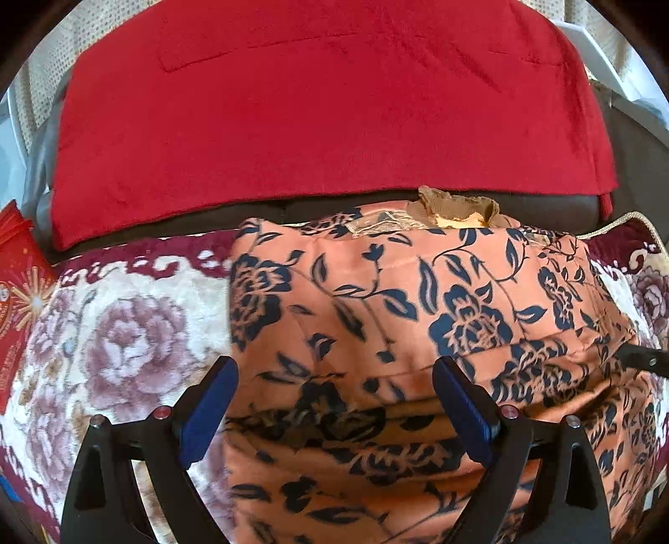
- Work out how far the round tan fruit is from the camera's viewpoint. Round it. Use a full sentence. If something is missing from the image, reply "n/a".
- n/a
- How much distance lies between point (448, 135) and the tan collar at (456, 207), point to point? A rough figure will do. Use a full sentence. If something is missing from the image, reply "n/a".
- Going straight from point (448, 135) to the tan collar at (456, 207) covers 100 millimetres.
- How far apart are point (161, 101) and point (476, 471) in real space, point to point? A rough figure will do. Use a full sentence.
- Between point (161, 101) and point (476, 471), the distance is 549 millimetres.
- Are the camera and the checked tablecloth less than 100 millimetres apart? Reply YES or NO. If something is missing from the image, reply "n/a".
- n/a
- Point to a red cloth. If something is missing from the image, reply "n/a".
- (326, 105)
